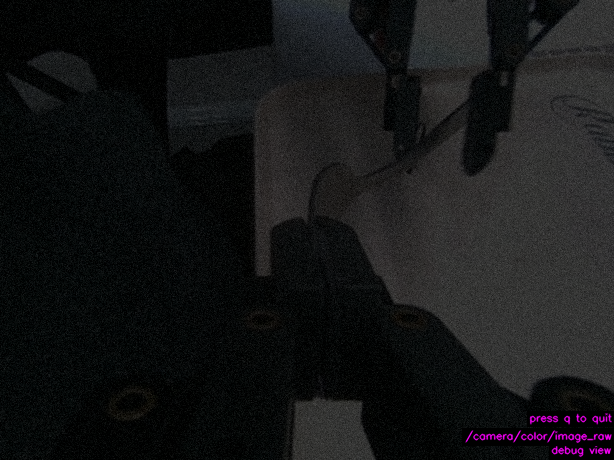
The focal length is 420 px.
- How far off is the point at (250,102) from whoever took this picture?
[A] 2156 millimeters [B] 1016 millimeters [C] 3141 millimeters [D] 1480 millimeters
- [D]
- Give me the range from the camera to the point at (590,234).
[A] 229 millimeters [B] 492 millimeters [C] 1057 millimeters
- [A]
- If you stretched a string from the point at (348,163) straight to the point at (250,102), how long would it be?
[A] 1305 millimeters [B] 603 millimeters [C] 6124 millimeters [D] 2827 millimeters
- [A]
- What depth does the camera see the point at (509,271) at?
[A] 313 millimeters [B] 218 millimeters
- [B]
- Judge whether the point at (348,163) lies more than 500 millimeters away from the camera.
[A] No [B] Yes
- [A]
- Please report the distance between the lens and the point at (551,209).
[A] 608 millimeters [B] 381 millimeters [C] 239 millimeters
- [C]
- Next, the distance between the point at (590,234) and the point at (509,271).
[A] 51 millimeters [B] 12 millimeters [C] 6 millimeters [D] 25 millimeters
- [A]
